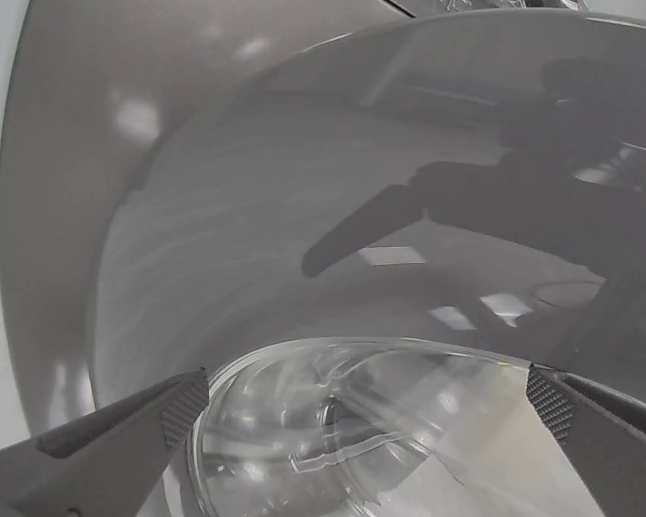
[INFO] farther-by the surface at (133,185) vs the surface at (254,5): 32 mm
